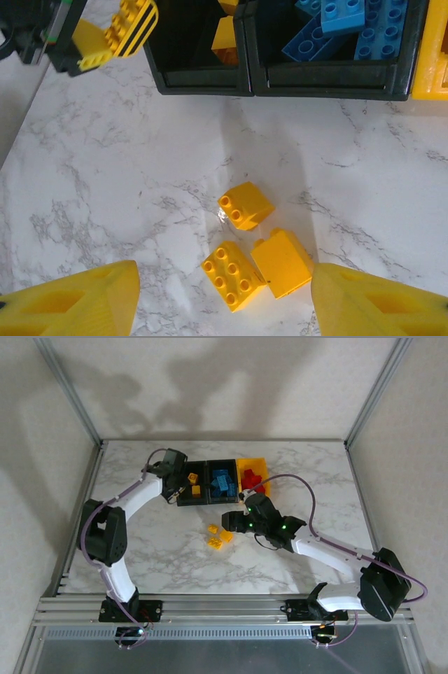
1. Is the gap between the camera and the point at (x=371, y=228) smaller than 140mm? Return a boolean.
false
2. Which is the closer of the two, the marble table at (x=105, y=182) or the point at (x=259, y=297)?
the point at (x=259, y=297)
3. quick q: the point at (x=418, y=272) under 90mm from the cam? Return a boolean.
false
4. Estimate how far from the lens the point at (x=230, y=21) is.
283mm
5. Need to know the nearer one: the point at (x=205, y=288) or the point at (x=27, y=215).
the point at (x=205, y=288)
